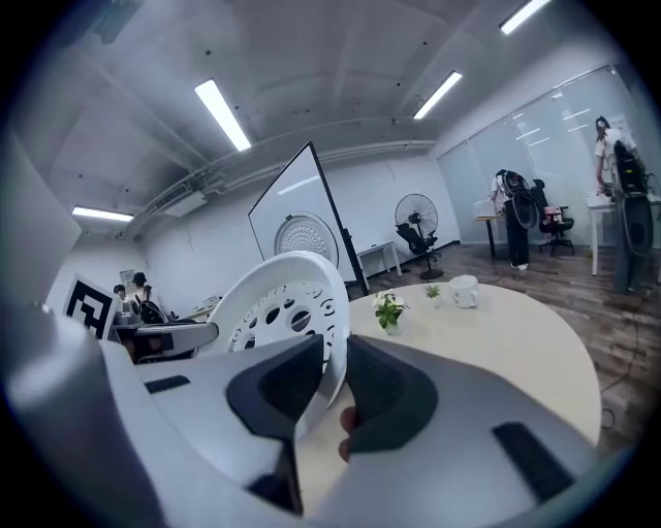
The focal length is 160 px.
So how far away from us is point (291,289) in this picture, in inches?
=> ~8.0 inches
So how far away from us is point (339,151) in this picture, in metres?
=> ~2.645 metres
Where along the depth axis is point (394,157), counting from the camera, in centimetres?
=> ~333.4 centimetres
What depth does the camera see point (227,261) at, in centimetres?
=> ~294.9 centimetres
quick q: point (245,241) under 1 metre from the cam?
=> nope
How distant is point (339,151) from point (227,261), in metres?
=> ~3.222 metres
